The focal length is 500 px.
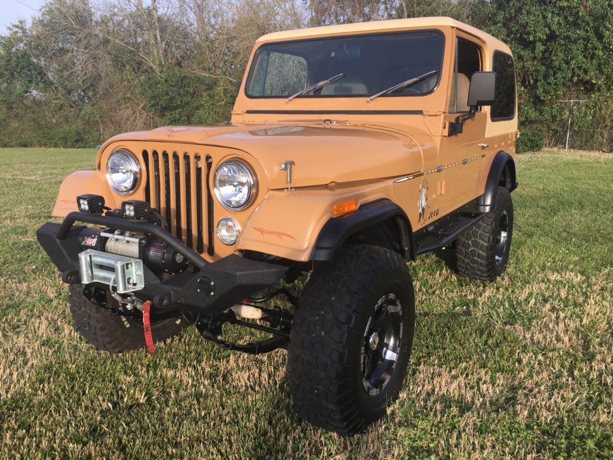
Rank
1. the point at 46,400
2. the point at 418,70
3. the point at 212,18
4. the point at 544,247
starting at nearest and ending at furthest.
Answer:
1. the point at 46,400
2. the point at 418,70
3. the point at 544,247
4. the point at 212,18

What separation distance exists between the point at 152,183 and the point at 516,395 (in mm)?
2238

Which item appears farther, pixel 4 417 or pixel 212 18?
pixel 212 18

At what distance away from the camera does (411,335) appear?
271cm

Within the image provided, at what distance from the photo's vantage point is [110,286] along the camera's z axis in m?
2.22

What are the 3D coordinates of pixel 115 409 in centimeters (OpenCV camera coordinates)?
(-100, 94, 260)

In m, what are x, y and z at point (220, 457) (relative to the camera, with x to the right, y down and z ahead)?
(-0.38, 1.01, 2.21)

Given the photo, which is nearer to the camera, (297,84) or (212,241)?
(212,241)

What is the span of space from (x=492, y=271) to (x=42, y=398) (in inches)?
139

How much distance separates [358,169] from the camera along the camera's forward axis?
246 centimetres

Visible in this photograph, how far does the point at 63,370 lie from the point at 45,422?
0.51 metres

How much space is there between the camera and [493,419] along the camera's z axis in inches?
97.3

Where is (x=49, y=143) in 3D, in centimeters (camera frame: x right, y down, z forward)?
(-1278, -429, 2473)

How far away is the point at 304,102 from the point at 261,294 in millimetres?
1402

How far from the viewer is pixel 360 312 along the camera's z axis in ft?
7.09

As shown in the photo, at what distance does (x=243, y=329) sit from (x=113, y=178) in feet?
4.62

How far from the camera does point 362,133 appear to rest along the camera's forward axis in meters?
2.87

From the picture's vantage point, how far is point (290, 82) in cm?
376

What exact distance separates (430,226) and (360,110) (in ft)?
2.99

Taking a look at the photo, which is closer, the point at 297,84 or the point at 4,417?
the point at 4,417

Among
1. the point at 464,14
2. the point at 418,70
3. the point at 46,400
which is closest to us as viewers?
the point at 46,400

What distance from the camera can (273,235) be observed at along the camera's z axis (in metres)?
1.97

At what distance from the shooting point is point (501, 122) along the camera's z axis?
456 centimetres
